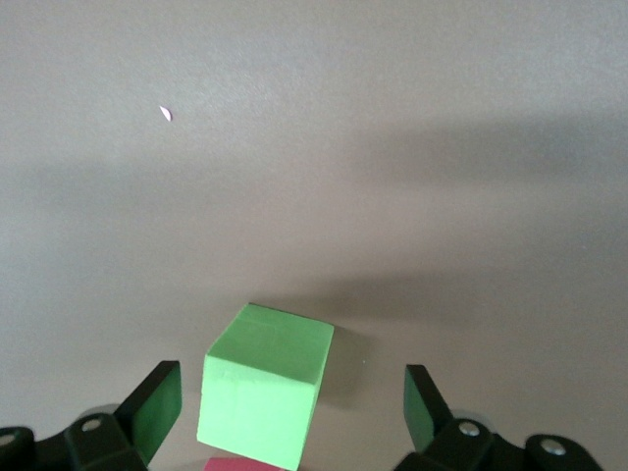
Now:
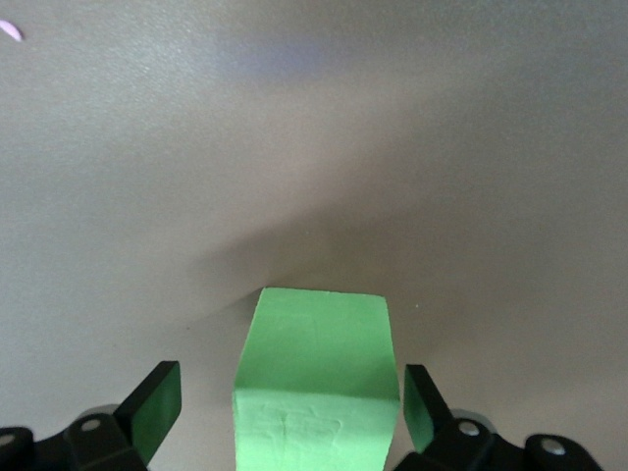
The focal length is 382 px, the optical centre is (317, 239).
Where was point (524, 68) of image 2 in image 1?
[462, 220]
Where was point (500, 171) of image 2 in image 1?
[438, 280]
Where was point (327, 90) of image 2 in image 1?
[337, 198]
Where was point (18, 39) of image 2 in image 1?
[168, 119]
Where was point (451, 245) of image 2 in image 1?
[396, 322]
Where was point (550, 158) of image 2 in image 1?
[473, 281]
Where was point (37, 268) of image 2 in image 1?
[112, 251]
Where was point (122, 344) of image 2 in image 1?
[144, 324]
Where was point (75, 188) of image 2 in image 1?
[160, 209]
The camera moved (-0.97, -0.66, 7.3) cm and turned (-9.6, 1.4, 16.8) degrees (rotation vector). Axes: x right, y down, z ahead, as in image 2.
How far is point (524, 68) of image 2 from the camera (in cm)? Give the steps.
Match in image 1: (462, 220)
Lens distortion: small
Corrected for the turn = (462, 220) rotated by (9.6, -1.4, -16.8) degrees = (435, 115)
Shift in x = 435 − 524 = -89 px
Pixels from centre = 435 − 317 = 118 px
Depth = (focal length × move right − pixels from centre × move ahead) / shift = (382 × (-0.97) − 118 × 7.3) / (-89) = (-370.54 − 861.4) / (-89) = -1231.94 / (-89) = 13.8 cm
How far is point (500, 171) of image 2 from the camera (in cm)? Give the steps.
Match in image 1: (438, 280)
Lens distortion: small
Corrected for the turn = (438, 280) rotated by (9.6, -1.4, -16.8) degrees = (426, 181)
Shift in x = 426 − 500 = -74 px
Pixels from centre = 426 − 317 = 109 px
Depth = (focal length × move right − pixels from centre × move ahead) / shift = (382 × (-0.97) − 109 × 7.3) / (-74) = (-370.54 − 795.7) / (-74) = -1166.24 / (-74) = 15.8 cm
